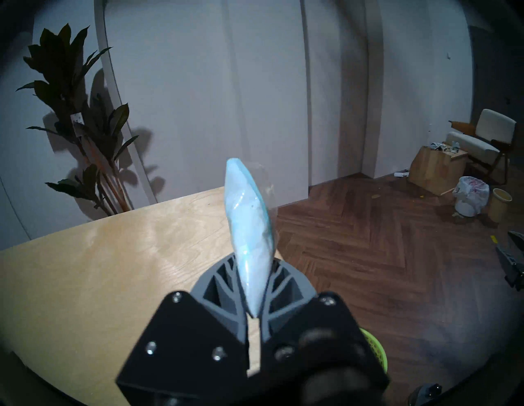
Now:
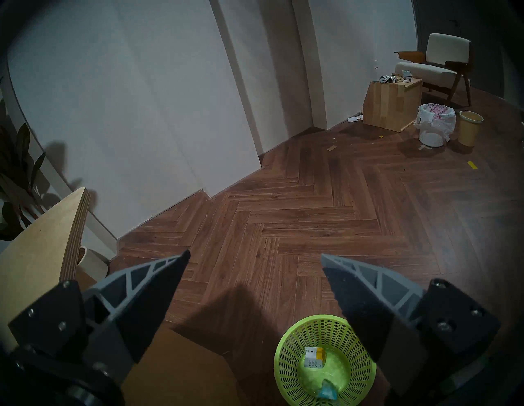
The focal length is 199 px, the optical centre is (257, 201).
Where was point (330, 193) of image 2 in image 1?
[368, 236]
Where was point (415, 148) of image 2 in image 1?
[449, 214]
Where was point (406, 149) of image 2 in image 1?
[441, 213]
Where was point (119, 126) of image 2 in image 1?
[203, 132]
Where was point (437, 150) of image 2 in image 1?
[468, 220]
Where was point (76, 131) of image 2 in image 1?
[166, 126]
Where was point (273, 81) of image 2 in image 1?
[336, 126]
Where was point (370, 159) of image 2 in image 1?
[408, 215]
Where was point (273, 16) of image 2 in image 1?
[350, 70]
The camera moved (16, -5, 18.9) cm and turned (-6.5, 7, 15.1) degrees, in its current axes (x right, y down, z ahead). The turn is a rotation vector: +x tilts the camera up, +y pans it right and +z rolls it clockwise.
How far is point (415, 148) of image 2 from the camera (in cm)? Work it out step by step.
Match in image 1: (449, 214)
Lens distortion: too large to triangulate
Estimated depth ≈ 130.3 cm
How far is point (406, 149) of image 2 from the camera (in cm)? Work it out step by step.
Match in image 1: (441, 213)
Lens distortion: too large to triangulate
Estimated depth ≈ 131.8 cm
